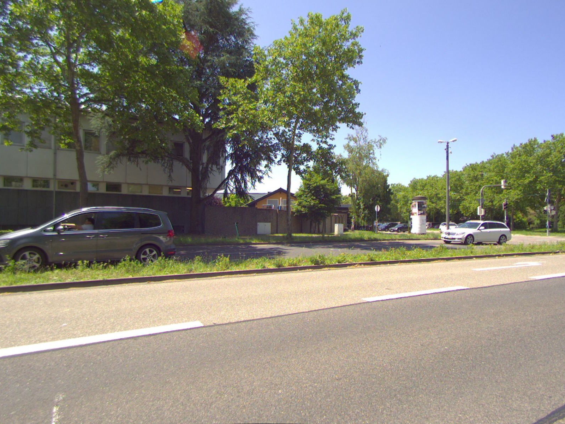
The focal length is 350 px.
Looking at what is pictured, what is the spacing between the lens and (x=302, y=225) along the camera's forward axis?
124 feet

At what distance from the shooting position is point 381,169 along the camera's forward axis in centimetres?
4110

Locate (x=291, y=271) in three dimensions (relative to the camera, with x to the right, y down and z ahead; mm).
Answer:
(236, 1516, 9234)

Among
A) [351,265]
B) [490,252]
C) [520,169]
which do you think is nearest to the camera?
[351,265]

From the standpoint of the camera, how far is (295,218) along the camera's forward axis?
3714cm

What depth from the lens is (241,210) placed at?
30.6 metres

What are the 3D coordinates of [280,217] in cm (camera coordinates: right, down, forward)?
(-21, 49, 3499)

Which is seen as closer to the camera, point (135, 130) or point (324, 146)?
point (135, 130)

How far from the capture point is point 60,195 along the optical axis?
23.4m

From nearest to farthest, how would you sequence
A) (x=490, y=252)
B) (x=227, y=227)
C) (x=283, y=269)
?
(x=283, y=269) → (x=490, y=252) → (x=227, y=227)

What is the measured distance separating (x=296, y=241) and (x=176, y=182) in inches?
481

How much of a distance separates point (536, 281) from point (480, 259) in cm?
427

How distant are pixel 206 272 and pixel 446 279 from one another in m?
5.75

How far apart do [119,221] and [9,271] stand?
3330 millimetres

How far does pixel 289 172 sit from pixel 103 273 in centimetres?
1446

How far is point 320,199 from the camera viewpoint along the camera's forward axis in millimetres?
35630

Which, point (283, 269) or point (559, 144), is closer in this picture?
point (283, 269)

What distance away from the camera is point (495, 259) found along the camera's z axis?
12.5 meters

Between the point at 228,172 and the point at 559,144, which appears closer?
the point at 228,172

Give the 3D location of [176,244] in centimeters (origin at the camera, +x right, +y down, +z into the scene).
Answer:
(-329, 96, 1067)

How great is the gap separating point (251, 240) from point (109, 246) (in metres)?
9.70

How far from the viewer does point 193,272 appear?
8.28m

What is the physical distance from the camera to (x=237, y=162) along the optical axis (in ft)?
83.0
